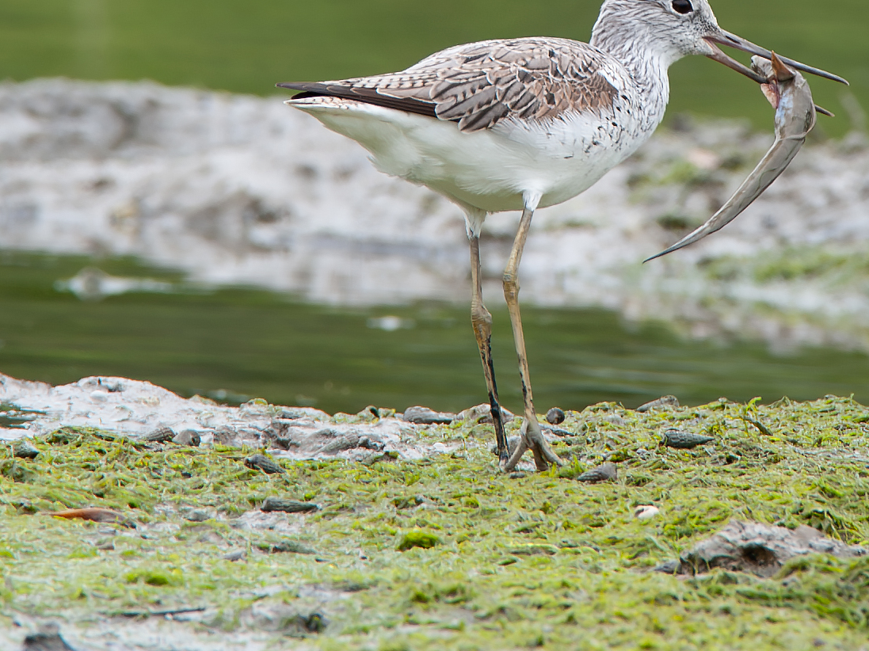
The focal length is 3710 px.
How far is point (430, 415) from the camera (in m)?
13.812
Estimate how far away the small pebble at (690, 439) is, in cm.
1259.4
